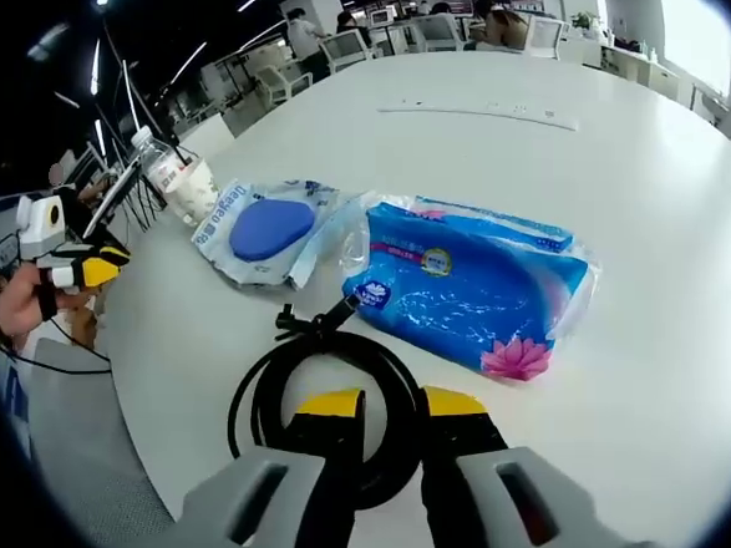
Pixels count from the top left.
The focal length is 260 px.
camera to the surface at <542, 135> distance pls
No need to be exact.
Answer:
Approximately 22 centimetres.
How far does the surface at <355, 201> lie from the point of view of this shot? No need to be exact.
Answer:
Close to 20 centimetres.
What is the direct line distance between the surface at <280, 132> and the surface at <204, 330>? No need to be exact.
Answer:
My estimate is 41 centimetres.
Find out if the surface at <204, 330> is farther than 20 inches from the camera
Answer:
nope
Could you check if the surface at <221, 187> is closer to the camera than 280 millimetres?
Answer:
nope
